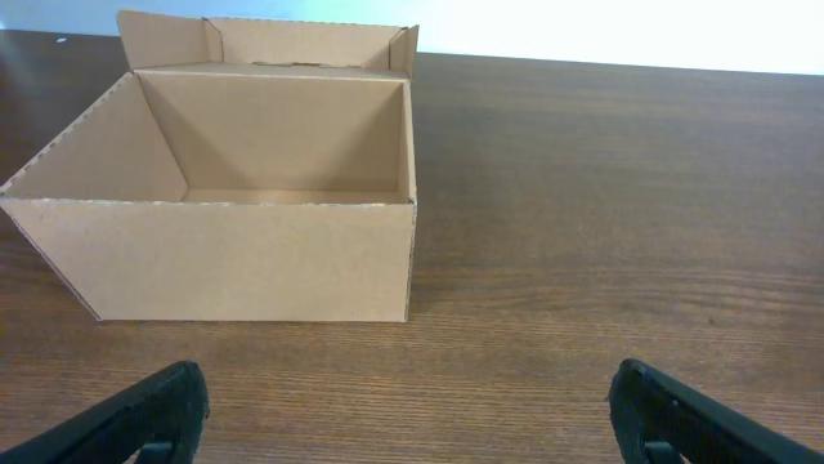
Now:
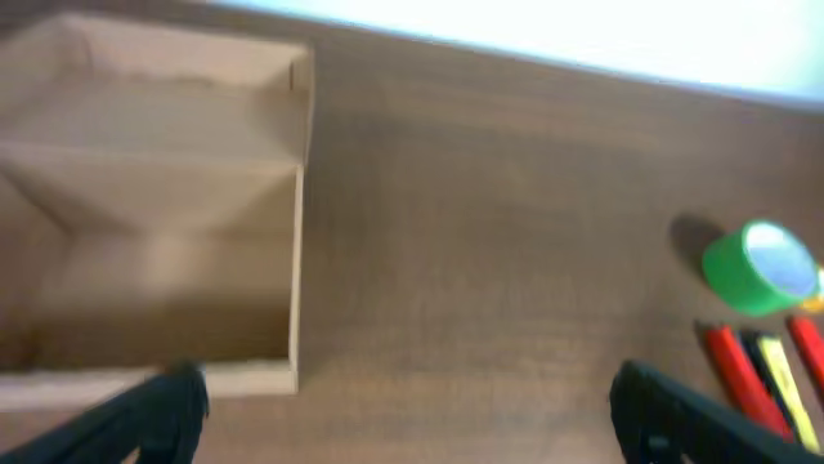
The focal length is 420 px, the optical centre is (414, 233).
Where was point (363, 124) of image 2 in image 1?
[456, 111]
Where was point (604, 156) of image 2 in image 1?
[719, 129]
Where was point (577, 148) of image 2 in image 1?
[685, 124]
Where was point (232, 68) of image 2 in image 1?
[338, 53]
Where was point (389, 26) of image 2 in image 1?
[472, 47]
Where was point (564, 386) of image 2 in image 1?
[746, 335]
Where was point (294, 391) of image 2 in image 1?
[403, 318]
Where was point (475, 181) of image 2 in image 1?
[579, 149]
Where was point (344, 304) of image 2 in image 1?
[453, 244]
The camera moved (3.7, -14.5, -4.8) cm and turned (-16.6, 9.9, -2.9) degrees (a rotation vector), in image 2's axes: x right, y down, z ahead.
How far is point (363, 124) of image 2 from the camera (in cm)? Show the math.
Match in image 1: (456, 111)
Lens distortion: small
Without the rotation = (456, 111) rotated by (16.6, -9.9, 2.9) degrees = (394, -36)
Shift in y = -36 − 124 = -160 px
Pixels from centre = -36 − 233 = -269 px
Depth = (focal length × move down − pixels from centre × move ahead) ÷ shift = (420 × (-14.5) − (-269) × (-4.8)) ÷ (-160) = (-6090 − 1291.2) ÷ (-160) = -7381.2 ÷ (-160) = 46.1 cm
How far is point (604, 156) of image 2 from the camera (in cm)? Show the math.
Match in image 1: (719, 129)
Lens distortion: small
Without the rotation = (719, 129) rotated by (16.6, -9.9, 2.9) degrees = (653, 20)
Shift in y = 20 − 156 = -136 px
Pixels from centre = 20 − 233 = -213 px
Depth = (focal length × move down − pixels from centre × move ahead) ÷ shift = (420 × (-14.5) − (-213) × (-4.8)) ÷ (-136) = (-6090 − 1022.4) ÷ (-136) = -7112.4 ÷ (-136) = 52.3 cm
